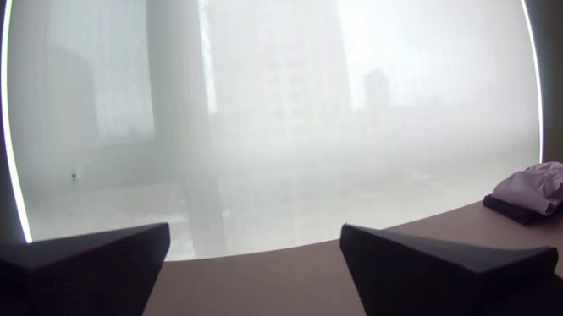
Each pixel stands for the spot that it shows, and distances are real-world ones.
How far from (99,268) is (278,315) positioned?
35.3 centimetres

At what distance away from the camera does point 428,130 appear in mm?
748

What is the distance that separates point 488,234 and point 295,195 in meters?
0.459

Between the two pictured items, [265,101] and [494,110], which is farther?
[494,110]

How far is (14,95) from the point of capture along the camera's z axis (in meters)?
0.547

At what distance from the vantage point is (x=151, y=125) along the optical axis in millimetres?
627

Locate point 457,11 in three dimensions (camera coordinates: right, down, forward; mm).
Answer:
(584, -469, 735)

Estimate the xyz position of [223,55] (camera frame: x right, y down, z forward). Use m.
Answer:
(-0.130, -0.239, 0.639)

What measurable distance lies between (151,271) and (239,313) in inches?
12.98

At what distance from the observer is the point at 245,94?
65.7 centimetres

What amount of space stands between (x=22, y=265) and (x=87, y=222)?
2.464ft

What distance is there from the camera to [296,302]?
0.382 m

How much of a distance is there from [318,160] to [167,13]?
517 mm

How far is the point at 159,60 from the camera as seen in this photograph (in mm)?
615

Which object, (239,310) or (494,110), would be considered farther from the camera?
(494,110)

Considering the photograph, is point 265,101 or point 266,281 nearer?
point 266,281

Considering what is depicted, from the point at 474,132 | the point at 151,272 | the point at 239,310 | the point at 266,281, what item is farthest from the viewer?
the point at 474,132

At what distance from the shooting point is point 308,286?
1.382ft

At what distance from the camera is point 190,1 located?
2.007 ft

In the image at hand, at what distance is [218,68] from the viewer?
0.640m

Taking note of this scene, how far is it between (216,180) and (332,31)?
46.3 centimetres

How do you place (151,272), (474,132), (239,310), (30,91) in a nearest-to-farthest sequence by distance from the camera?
(151,272) → (239,310) → (30,91) → (474,132)

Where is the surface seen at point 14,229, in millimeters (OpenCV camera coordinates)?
(-788, 219, 579)
